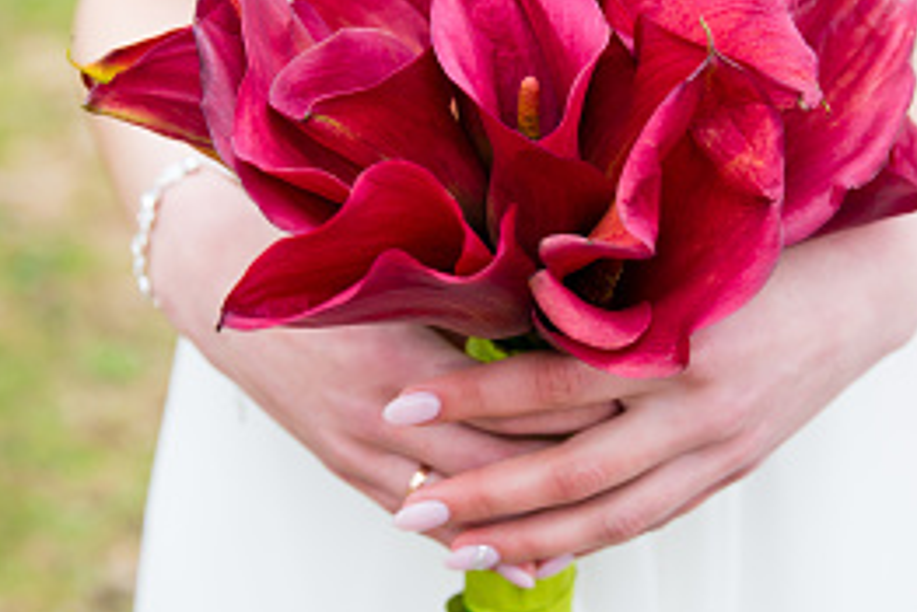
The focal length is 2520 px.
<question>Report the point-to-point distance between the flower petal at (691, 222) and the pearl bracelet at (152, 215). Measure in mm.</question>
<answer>304 mm</answer>
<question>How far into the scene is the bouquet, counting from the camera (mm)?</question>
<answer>726 mm</answer>
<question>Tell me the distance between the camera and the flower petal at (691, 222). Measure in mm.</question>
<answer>739 mm</answer>
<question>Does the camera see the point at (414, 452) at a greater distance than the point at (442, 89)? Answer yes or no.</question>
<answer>Yes</answer>
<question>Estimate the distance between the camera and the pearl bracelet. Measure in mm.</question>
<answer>975 mm</answer>
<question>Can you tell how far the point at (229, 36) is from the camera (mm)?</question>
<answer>759 mm</answer>
